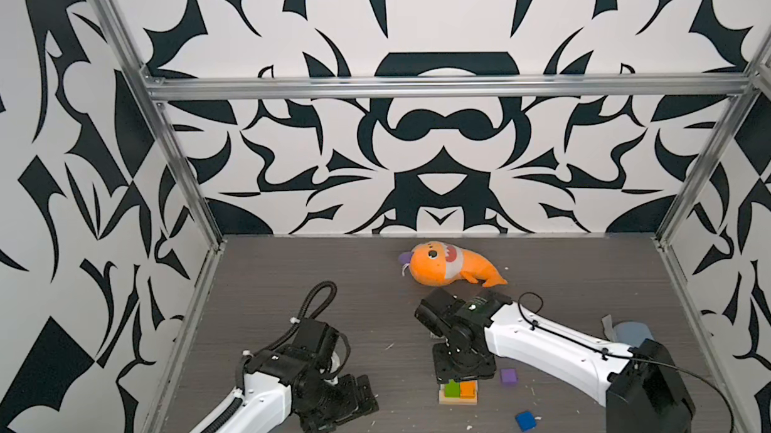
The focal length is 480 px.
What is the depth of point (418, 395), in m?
0.950
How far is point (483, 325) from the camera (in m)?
0.627
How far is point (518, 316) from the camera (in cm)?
62.3
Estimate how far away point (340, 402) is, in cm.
75.4
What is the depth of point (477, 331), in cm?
63.8
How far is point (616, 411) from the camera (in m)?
0.502
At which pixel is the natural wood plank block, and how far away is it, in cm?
(444, 400), 93.5 cm
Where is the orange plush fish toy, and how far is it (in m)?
(436, 269), 1.065 m
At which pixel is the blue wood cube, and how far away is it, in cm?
(526, 421), 92.0 cm
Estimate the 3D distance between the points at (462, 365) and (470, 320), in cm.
14.3
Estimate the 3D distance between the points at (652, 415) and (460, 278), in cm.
63.6
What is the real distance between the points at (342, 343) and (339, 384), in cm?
8.7
